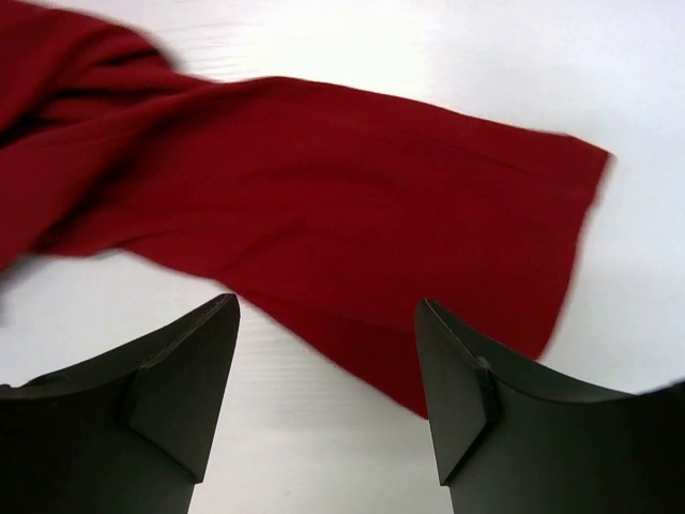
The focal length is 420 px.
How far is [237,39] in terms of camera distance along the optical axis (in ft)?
0.747

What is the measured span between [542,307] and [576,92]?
115 millimetres

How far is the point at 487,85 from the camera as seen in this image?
0.717ft

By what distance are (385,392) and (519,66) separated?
19.3 centimetres

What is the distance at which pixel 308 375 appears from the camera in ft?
0.825

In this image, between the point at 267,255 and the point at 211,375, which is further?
the point at 267,255

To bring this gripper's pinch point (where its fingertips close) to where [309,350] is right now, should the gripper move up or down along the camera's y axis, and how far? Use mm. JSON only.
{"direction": "down", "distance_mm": 35}

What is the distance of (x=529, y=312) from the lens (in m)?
0.231

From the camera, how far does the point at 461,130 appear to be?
0.221 m

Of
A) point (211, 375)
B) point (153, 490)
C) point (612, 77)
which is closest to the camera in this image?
point (153, 490)

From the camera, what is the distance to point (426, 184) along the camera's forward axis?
0.227 meters

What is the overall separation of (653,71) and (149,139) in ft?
0.884

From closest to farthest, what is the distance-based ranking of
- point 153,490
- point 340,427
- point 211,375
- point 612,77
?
point 153,490
point 211,375
point 612,77
point 340,427

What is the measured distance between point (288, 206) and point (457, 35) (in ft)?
0.414

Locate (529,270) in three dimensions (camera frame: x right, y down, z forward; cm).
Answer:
(10.2, 0.4, 22.8)

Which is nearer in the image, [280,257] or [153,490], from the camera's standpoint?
[153,490]

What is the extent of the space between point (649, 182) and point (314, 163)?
17.7 centimetres

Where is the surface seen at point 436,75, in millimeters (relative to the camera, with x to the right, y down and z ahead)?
(49, -99, 220)

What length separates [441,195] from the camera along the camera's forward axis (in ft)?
0.745

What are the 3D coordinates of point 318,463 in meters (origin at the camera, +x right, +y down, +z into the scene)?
(-0.015, 0.124, 0.259)

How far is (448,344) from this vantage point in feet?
0.339

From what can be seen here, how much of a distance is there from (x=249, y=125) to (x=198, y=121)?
2.9cm

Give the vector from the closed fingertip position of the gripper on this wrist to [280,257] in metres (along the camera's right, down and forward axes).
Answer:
(-0.029, -0.020, 0.090)

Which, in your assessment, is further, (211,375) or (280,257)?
(280,257)

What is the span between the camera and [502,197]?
8.83 inches

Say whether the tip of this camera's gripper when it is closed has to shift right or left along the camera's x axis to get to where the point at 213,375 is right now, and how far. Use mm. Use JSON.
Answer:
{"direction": "left", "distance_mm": 32}

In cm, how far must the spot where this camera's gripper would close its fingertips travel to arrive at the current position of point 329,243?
9.1
